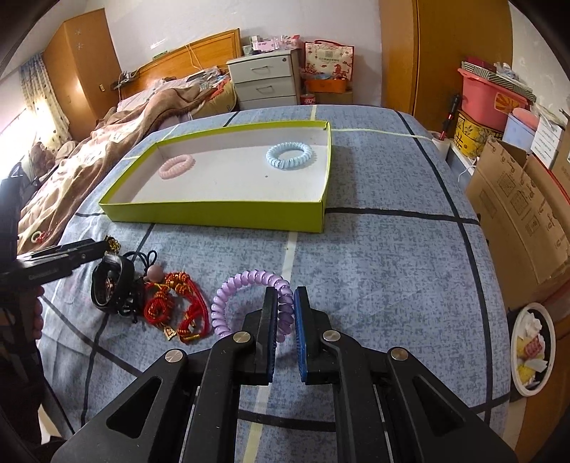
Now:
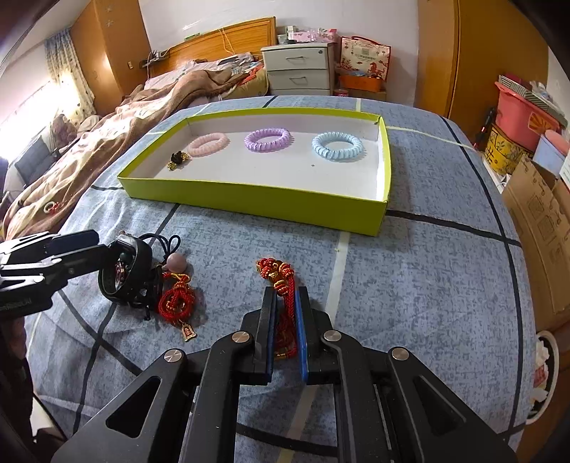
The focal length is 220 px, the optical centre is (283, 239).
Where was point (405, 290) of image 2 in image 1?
[349, 277]
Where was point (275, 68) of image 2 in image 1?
[241, 80]
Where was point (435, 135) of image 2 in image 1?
[388, 130]
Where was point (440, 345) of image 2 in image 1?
[389, 322]
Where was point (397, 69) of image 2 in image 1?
[361, 68]
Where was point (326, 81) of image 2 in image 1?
[292, 87]
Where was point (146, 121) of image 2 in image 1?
[120, 144]
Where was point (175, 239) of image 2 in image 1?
[152, 253]
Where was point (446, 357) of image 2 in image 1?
[397, 333]
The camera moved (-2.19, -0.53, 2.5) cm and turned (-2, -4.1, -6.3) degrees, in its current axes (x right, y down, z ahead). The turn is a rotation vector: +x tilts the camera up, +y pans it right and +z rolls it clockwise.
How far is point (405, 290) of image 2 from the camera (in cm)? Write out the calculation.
In image 1: (349, 277)
Lens distortion: too large to triangulate
Depth ≈ 11.6 cm
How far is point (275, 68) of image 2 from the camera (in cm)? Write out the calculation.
In image 1: (241, 80)
Lens distortion: too large to triangulate
Depth ≈ 101.4 cm
